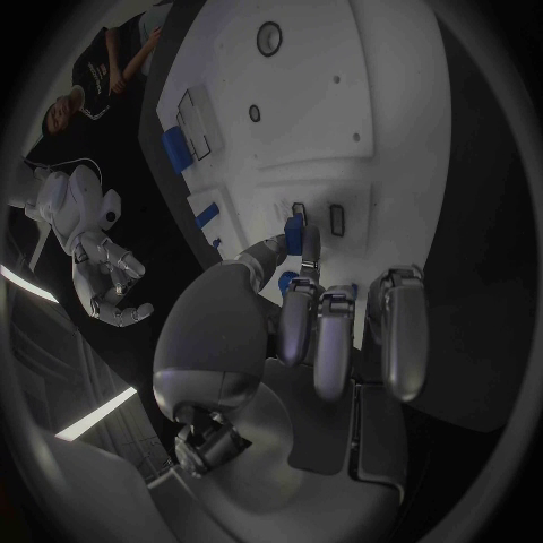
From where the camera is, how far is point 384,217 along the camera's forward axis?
9.6cm

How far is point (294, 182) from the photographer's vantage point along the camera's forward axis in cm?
12.7

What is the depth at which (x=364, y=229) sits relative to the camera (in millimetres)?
105

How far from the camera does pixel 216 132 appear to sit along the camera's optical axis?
141 mm

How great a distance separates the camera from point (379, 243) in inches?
4.33

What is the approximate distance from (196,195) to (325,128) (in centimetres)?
24.5

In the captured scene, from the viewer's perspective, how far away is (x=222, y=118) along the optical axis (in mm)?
131

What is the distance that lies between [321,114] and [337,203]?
5.4cm

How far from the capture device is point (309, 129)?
0.088m

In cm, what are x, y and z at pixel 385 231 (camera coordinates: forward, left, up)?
(10.1, -8.8, 2.6)

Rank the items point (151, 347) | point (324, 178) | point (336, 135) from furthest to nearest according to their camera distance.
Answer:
point (151, 347)
point (324, 178)
point (336, 135)

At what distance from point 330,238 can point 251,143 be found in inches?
4.04

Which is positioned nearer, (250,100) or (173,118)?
(250,100)

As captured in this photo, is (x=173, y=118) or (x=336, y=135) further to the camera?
(x=173, y=118)

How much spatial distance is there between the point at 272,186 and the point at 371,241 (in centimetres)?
10.1

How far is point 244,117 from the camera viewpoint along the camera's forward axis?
11.0cm

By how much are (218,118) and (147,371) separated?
60.40 inches

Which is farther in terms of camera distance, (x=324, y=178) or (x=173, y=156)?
(x=173, y=156)

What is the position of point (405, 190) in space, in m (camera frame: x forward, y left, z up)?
(0.075, -0.089, 0.044)

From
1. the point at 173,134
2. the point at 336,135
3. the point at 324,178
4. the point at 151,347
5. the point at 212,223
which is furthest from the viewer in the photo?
the point at 151,347

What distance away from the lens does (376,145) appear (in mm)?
73

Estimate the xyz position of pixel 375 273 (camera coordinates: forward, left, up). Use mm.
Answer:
(127, -96, -1)

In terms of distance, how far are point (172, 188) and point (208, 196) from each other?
0.837 ft
